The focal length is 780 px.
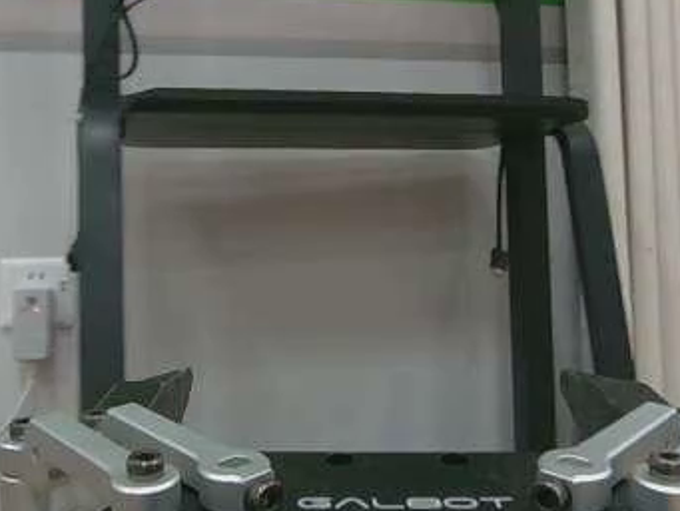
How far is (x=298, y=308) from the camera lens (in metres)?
1.030

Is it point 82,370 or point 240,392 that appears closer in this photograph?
point 82,370

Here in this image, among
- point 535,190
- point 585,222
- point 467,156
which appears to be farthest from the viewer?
point 467,156

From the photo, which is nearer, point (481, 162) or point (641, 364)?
point (641, 364)

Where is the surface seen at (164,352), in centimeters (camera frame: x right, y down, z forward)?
(-22.1, 12.1, 99.1)

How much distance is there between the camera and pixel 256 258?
101.5 centimetres

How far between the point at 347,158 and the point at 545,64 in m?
0.325

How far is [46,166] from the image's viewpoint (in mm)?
953

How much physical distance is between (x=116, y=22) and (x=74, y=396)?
452 millimetres

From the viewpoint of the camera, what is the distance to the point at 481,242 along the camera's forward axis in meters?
1.089

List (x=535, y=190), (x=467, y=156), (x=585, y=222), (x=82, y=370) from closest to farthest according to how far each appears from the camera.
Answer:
(x=82, y=370), (x=585, y=222), (x=535, y=190), (x=467, y=156)

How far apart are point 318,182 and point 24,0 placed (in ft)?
1.410

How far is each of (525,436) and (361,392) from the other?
0.217 m

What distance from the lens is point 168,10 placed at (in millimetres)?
981

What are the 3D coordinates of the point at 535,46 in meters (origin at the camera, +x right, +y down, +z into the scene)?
(0.249, -0.266, 0.979)

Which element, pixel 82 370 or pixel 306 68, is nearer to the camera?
pixel 82 370

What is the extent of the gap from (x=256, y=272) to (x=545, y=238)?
37.1cm

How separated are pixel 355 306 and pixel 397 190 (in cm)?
16.6

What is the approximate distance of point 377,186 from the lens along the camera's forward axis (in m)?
1.052

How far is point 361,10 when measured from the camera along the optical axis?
1039 millimetres

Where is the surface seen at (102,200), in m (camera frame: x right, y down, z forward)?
(-0.217, -0.051, 0.713)

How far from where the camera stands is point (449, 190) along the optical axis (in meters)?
1.076

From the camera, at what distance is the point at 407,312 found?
106.6cm
